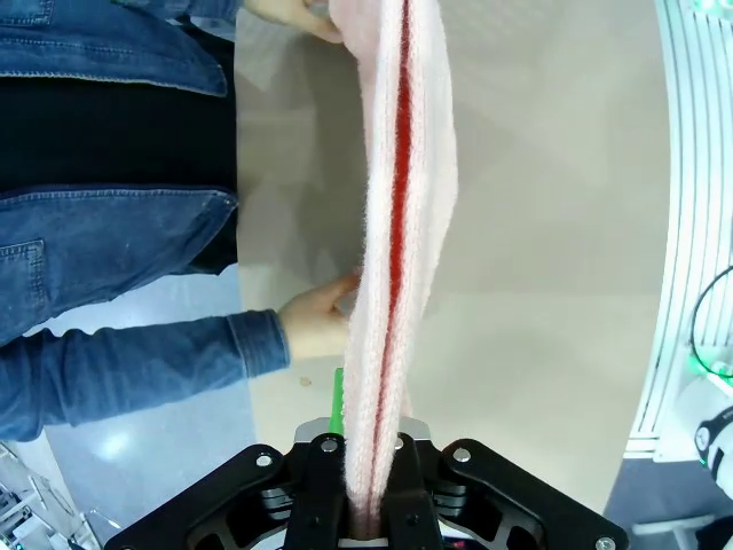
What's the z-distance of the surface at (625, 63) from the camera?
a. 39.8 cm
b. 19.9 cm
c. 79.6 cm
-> a
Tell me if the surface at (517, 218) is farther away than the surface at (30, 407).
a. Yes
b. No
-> a
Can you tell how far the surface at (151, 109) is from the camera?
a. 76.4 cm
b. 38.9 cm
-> b
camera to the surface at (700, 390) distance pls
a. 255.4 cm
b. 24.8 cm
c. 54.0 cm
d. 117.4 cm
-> c
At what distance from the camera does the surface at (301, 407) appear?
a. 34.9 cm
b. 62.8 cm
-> b
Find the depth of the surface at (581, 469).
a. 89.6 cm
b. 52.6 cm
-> b
